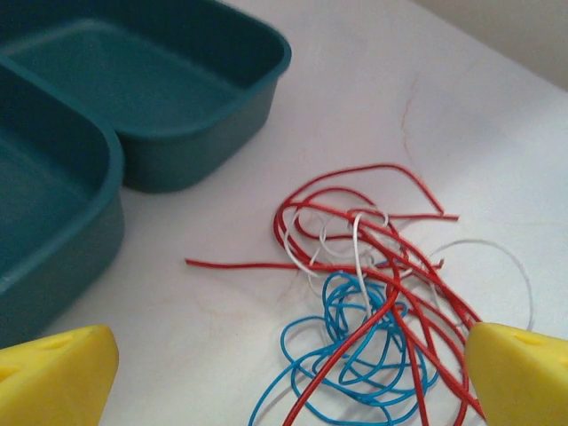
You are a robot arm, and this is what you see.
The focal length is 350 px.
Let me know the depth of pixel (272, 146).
Estimated at 28.4 centimetres.
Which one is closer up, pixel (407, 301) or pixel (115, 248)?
That's pixel (115, 248).
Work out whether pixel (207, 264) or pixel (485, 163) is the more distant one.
Pixel (485, 163) sits farther back.
